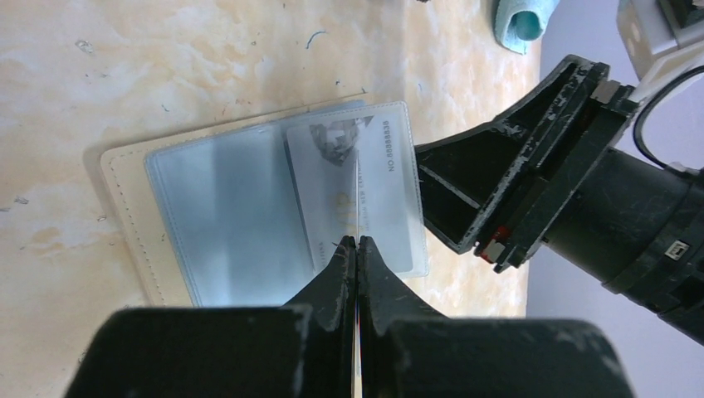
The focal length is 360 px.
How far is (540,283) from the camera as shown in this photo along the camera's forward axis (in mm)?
587

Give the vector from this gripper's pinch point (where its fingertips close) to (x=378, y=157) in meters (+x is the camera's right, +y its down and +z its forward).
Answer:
(0.010, -0.040, 0.029)

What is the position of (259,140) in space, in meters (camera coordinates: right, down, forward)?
(-0.048, -0.029, 0.175)

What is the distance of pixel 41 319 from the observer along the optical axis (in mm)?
118

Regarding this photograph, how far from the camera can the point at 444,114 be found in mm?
309

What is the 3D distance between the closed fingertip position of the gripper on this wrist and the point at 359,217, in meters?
0.032

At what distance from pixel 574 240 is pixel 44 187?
208 mm

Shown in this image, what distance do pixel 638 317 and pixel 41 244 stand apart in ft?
2.136

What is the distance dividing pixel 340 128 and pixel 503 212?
8.9 cm

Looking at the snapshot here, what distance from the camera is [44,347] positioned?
0.391 feet

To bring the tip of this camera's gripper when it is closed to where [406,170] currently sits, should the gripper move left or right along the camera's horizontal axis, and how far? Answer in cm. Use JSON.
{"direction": "right", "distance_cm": 2.5}

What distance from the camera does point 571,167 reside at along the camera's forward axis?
0.150 meters

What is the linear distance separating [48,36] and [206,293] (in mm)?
110

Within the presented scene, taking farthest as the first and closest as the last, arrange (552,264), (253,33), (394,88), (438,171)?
(552,264) > (394,88) > (438,171) > (253,33)

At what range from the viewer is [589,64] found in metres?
0.147

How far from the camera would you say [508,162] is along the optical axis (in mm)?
175

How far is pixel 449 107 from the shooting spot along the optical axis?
315 millimetres

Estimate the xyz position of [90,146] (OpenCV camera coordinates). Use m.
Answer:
(-0.094, -0.019, 0.125)

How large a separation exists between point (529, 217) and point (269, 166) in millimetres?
125

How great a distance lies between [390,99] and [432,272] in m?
0.154

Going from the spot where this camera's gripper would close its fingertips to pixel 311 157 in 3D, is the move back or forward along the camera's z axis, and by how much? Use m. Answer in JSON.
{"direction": "forward", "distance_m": 0.024}

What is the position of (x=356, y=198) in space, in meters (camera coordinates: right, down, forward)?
(-0.001, 0.000, 0.178)

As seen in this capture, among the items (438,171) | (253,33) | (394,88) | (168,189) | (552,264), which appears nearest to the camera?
(168,189)

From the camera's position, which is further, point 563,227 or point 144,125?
point 563,227

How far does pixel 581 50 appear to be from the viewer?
20.51 inches

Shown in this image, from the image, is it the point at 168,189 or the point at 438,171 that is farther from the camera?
the point at 438,171

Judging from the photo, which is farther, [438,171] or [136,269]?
[438,171]
